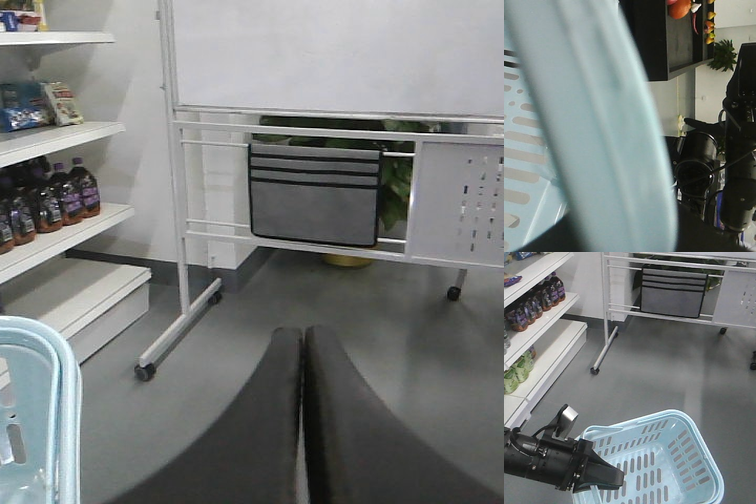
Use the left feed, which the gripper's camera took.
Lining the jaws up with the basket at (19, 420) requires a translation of 18cm left and 17cm down.
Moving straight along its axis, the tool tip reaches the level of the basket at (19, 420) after 18cm.
